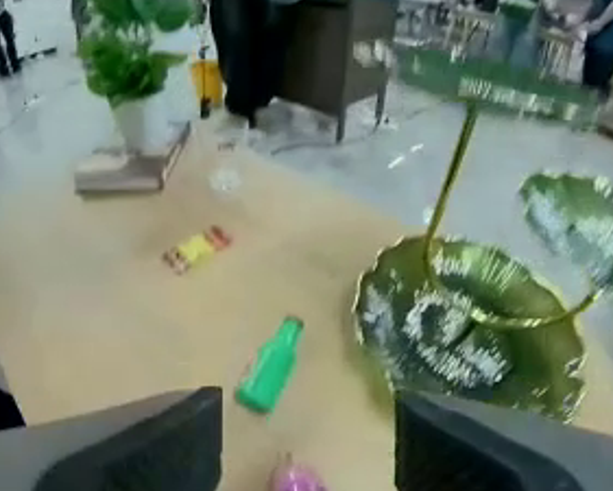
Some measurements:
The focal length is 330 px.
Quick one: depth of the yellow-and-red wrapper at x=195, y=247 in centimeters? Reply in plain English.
I'd estimate 41.9 centimetres.
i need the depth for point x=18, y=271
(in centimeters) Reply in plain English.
About 37.5 centimetres from the camera.
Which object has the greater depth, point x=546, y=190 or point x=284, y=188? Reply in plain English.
Point x=284, y=188 lies farther out.
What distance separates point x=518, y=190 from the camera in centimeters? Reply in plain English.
Close to 148.9 centimetres.
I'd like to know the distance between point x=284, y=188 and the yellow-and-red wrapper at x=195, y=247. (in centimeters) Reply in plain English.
Best guess: 17.8 centimetres.
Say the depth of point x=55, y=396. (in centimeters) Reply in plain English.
26.6 centimetres, roughly.
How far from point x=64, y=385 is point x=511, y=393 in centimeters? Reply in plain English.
Around 43.1 centimetres, point to point.
